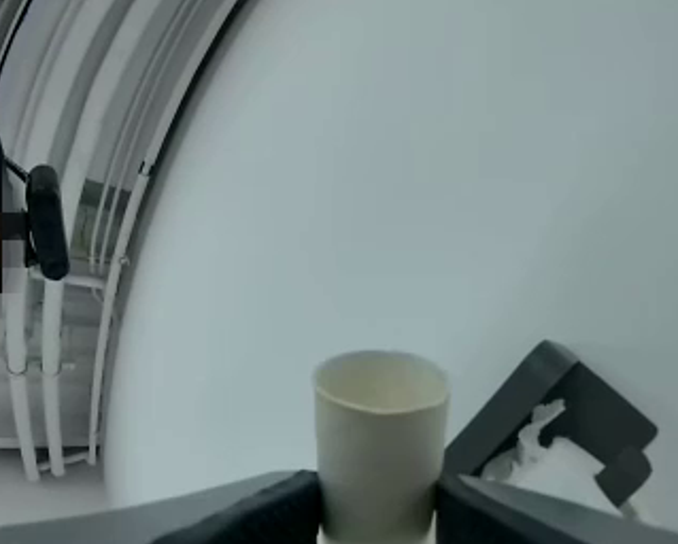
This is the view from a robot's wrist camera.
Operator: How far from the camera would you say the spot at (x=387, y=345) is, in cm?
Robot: 34.8 cm.
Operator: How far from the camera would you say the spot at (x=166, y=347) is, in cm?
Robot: 89.4 cm.
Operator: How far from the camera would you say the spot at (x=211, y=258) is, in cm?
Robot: 75.2 cm.
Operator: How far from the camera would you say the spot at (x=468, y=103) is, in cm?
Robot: 34.5 cm.
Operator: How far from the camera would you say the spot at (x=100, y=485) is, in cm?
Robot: 177.5 cm.
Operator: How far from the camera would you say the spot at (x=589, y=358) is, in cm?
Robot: 20.5 cm.
